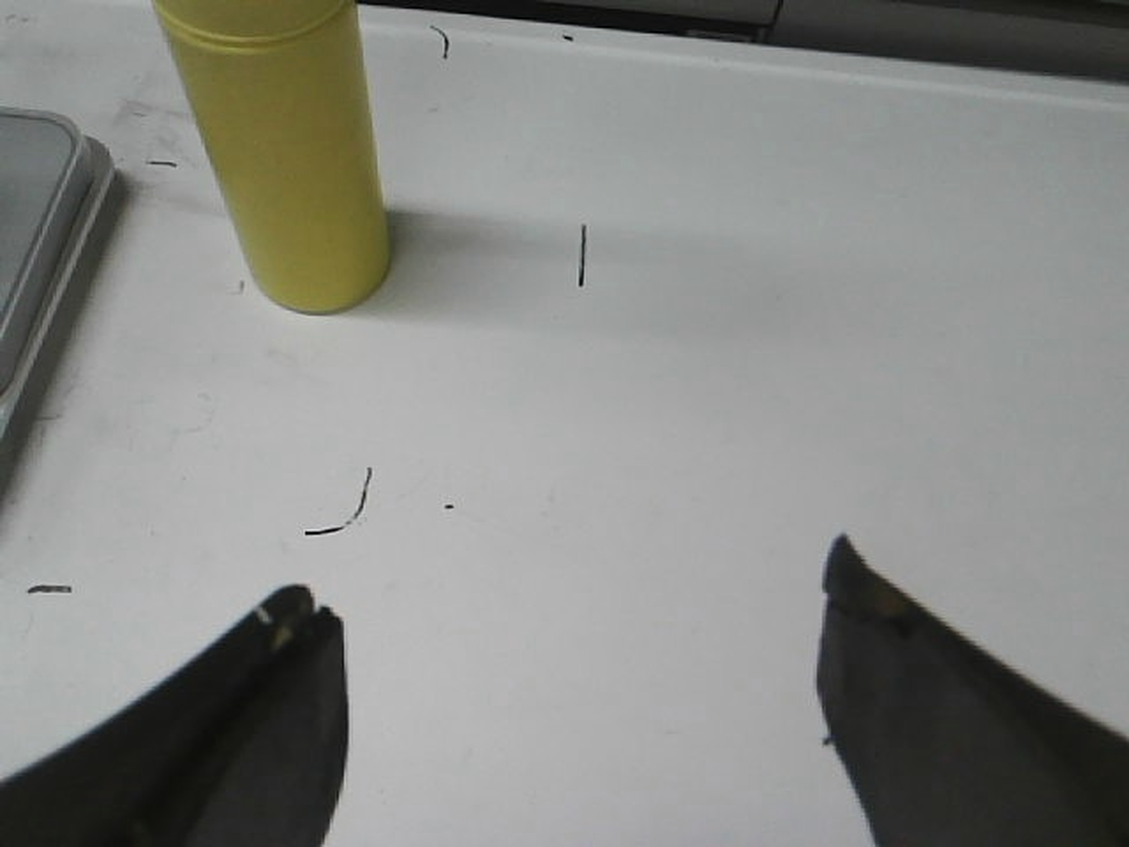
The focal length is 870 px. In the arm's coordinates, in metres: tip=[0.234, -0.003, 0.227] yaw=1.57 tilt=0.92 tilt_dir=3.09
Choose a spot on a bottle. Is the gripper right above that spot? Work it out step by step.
Bottle: at (272, 69)
Spot straight below the gripper: (543, 829)
Offset right in the picture: about -0.087 m
Offset up in the picture: about 0.200 m
Picture right, in the arm's axes = (cos(yaw), sin(yaw)) = (cos(1.57), sin(1.57)) = (0.001, 1.000)
Picture up, in the arm's axes = (-sin(yaw), cos(yaw)) = (-1.000, 0.001)
Move = offset right * picture right + offset up * picture up = -0.087 * (0.001, 1.000) + 0.200 * (-1.000, 0.001) = (-0.200, -0.087) m
New position = tip + move = (0.234, -0.003) + (-0.200, -0.087) = (0.034, -0.090) m
Distance to move = sqrt((-0.200)^2 + (-0.087)^2) = 0.218 m
Lined up (within 0.02 m)? 0.218 >= 0.02, so no
